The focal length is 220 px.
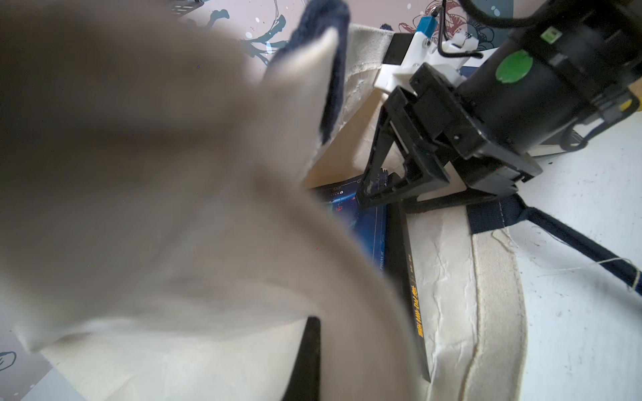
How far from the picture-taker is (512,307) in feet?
0.61

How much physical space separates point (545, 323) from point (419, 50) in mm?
222

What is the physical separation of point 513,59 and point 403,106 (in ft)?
0.19

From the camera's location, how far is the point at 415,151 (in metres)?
0.13

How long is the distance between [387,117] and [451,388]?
0.649 feet

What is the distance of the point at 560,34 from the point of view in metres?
0.11

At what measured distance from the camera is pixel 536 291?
7.37 inches

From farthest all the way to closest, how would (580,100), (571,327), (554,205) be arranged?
(554,205)
(571,327)
(580,100)

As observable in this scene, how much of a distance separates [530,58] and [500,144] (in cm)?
4.2

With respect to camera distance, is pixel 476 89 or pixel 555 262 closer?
pixel 476 89

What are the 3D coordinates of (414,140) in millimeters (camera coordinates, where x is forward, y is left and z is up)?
(135, -57, 31)

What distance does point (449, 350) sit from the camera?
18.7cm

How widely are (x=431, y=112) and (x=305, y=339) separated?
0.13 meters

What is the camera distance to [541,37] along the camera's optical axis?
11.2cm

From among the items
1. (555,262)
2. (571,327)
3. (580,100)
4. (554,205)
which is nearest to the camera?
(580,100)

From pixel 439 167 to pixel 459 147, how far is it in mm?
18

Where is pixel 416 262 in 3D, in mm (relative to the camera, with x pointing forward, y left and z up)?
(245, -105, -67)

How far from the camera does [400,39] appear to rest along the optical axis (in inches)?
7.11

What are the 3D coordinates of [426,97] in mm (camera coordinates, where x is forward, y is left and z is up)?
(139, -66, 57)

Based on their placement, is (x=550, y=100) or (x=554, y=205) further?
(x=554, y=205)

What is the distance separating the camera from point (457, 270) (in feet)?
0.73

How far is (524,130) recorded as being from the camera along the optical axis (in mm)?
125

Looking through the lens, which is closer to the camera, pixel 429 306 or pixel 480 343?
pixel 480 343
